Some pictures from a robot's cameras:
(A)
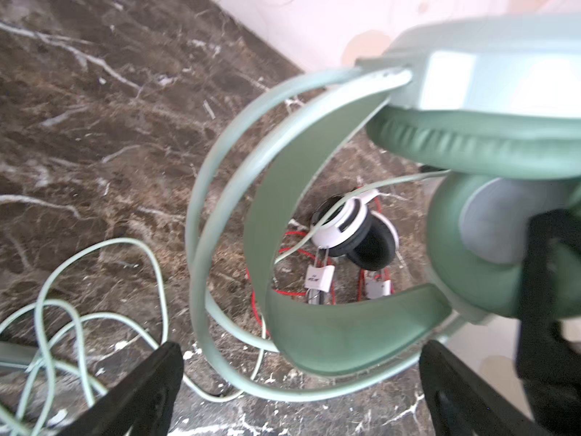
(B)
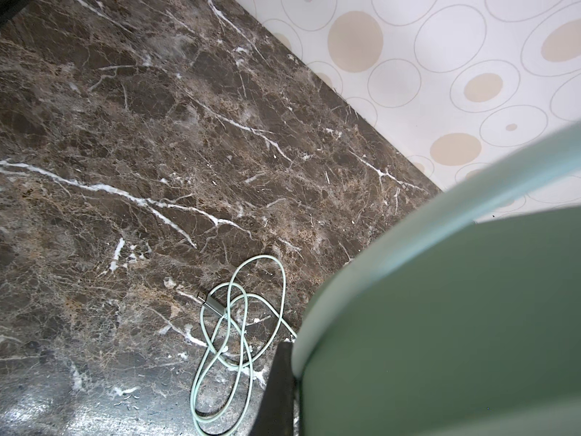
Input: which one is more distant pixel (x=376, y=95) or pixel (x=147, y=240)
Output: Pixel (x=376, y=95)
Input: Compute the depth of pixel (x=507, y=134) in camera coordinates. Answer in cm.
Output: 49.4 cm
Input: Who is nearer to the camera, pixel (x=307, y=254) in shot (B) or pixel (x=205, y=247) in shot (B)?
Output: Pixel (x=205, y=247) in shot (B)
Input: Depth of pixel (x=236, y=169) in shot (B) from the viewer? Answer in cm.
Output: 41.1 cm
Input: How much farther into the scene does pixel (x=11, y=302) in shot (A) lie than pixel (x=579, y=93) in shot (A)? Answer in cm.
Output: 14.2 cm
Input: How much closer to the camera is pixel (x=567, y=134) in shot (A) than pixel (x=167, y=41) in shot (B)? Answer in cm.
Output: 32.2 cm
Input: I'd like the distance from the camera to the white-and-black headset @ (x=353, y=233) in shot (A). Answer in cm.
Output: 34.1 cm
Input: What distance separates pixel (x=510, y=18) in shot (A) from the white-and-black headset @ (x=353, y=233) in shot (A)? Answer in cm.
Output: 28.2 cm
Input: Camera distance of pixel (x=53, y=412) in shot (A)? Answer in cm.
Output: 20.6 cm
